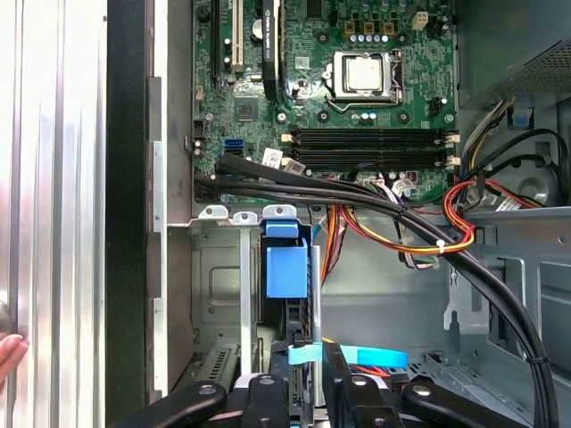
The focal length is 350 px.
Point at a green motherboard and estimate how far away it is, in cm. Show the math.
Pixel: (233, 107)
Endpoints: (194, 87), (453, 87)
Size in pixels = 453 - 194 = 259 px
Actual size ≈ 24.3 cm
Distance from the camera = focal length × actual size / size in pixels = 350 × 24.3 / 259 = 32.8 cm
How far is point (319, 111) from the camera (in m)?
0.325
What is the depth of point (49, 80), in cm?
33.7
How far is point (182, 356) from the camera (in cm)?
27.8
